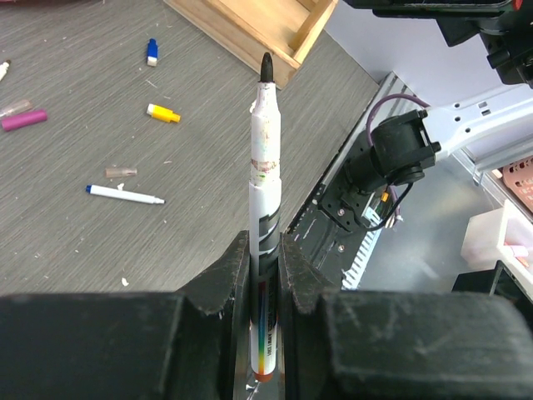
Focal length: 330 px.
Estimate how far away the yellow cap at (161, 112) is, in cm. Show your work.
Actual size: about 4.2 cm
Edges: (147, 108), (180, 119)
Size in the image = sqrt((180 - 147)^2 + (119 - 108)^2) = 35 px
Distance = focal length * actual size / size in the image = 330 * 4.2 / 35 = 39.6 cm
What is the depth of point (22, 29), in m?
0.38
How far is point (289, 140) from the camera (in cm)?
51.2
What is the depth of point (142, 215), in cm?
37.3
